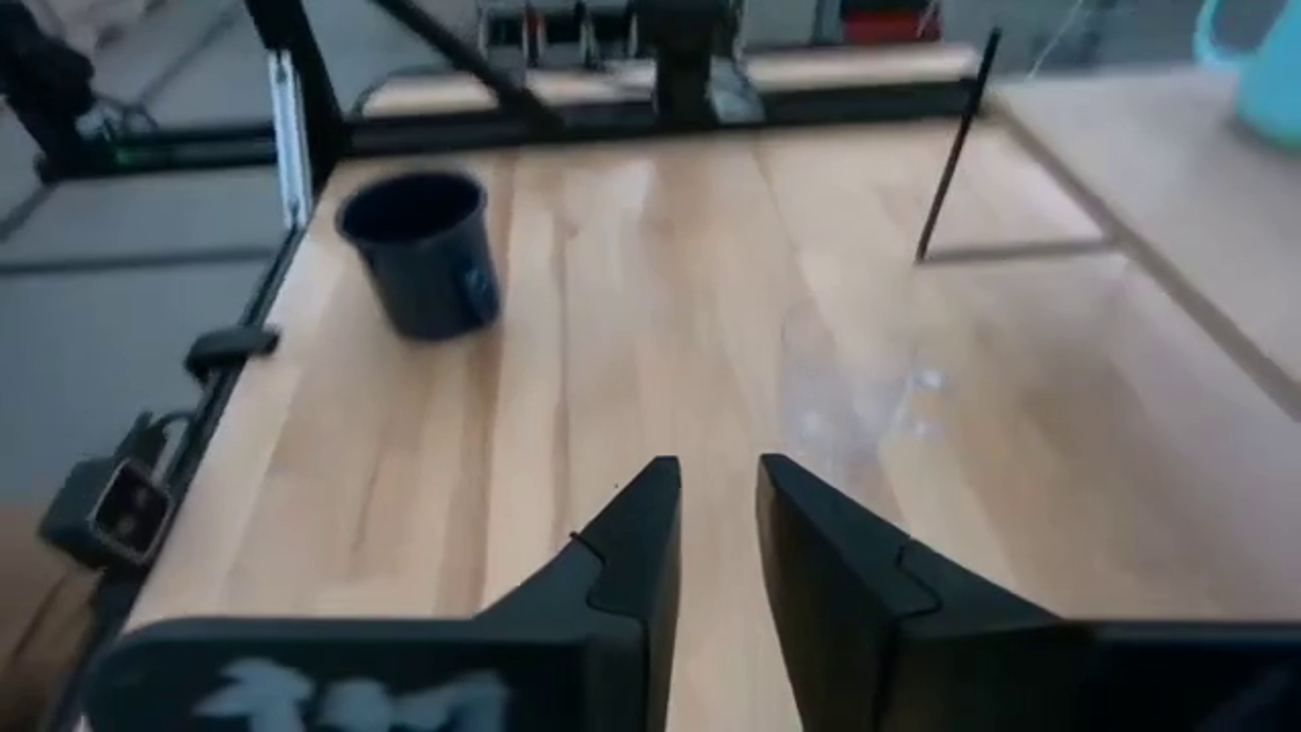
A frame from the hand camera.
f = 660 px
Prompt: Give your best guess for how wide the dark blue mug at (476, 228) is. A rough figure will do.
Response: 0.08 m

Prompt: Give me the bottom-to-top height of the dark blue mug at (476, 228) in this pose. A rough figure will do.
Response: 0.09 m

